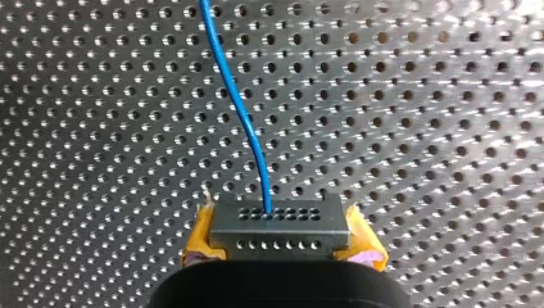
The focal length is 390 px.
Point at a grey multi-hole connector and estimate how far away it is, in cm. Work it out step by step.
Position in the image: (297, 234)
Edge pixels: (210, 228), (346, 227)
Apparent size = √((346 - 210)² + (228 - 227)²) = 136 px
Actual size ≈ 4.3 cm
Depth = focal length × actual size / apparent size = 390 × 4.3 / 136 = 12.3 cm
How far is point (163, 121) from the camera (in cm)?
32.5
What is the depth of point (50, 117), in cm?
34.6
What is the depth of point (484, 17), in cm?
25.4
